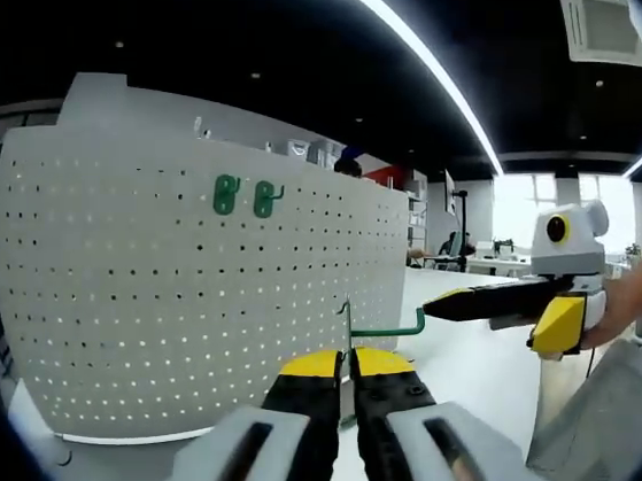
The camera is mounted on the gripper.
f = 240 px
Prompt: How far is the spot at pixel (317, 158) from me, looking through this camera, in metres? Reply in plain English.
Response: In this image, the depth of the spot at pixel (317, 158) is roughly 2.750 metres.

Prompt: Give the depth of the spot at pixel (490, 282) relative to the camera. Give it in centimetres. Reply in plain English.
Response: From where the picture was taken, the spot at pixel (490, 282) is about 126.2 centimetres away.

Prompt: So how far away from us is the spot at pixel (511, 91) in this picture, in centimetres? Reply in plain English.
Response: The spot at pixel (511, 91) is at a depth of 197.6 centimetres.

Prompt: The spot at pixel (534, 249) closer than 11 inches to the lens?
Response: yes

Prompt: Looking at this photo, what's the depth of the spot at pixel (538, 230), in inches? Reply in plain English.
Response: In this image, the depth of the spot at pixel (538, 230) is roughly 6.3 inches.

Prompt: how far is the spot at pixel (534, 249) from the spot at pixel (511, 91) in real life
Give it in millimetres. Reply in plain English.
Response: Taking depth into account, the spot at pixel (511, 91) and the spot at pixel (534, 249) are 3506 millimetres apart.

